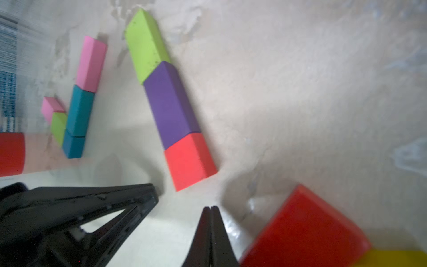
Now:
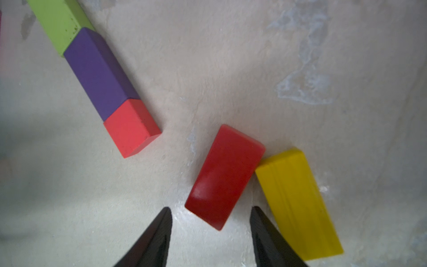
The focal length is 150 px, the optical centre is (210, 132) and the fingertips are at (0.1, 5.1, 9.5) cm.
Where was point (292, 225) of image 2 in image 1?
out of view
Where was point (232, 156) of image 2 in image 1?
[312, 237]
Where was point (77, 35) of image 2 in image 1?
[157, 67]
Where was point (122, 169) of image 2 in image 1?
[172, 197]
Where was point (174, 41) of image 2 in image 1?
[246, 76]
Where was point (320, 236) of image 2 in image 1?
out of view
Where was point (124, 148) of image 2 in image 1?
[179, 181]
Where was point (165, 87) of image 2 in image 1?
[228, 123]
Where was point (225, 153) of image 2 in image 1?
[301, 228]
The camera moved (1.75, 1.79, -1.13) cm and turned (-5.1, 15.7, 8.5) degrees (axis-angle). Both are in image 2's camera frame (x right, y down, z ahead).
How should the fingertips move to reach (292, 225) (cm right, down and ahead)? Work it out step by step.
In image 1: out of view, so can't triangulate
Depth: about 9.1 cm
Right of the camera: about 4.9 cm
Down from the camera: about 5.3 cm
From the fingertips = (right, down, depth) - fingertips = (4.9, 5.3, 9.1) - (0.1, 5.1, 9.5) = (4.8, 0.2, -0.4) cm
Would closing now pinch that exact spot? maybe
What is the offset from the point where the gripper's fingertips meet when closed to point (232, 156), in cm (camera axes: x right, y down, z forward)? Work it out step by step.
In image 1: (312, 237)
Lens distortion: small, but non-square pixels can throw off triangulation
Depth: about 9.4 cm
Right of the camera = (x - centre x) * depth / focal length = (232 - 210) * 9.4 / 150 = 1.4 cm
Down from the camera = (y - centre y) * depth / focal length = (156 - 132) * 9.4 / 150 = 1.5 cm
From the fingertips = (right, down, depth) - fingertips = (1.4, 1.5, 9.4) - (0.1, 5.1, 9.5) = (1.3, -3.6, -0.1) cm
Would closing now pinch that exact spot? no
